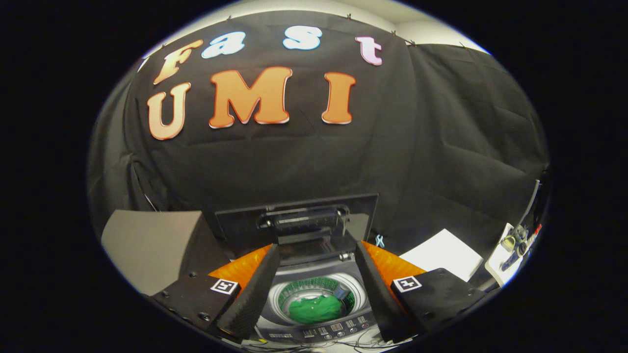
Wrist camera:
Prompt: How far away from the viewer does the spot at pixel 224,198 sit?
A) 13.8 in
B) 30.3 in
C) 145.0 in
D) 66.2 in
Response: B)

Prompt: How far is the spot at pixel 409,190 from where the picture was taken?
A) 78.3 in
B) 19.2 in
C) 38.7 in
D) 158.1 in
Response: C)

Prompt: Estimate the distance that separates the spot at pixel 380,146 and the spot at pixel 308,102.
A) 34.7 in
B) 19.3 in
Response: B)

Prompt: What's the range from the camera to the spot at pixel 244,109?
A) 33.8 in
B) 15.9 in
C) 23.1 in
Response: C)

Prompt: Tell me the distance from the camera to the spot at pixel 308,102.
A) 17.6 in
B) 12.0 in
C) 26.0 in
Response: C)

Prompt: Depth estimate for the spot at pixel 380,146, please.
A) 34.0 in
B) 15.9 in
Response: A)

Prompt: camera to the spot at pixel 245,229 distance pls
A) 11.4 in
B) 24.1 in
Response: A)

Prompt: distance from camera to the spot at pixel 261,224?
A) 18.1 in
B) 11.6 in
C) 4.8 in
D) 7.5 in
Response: B)

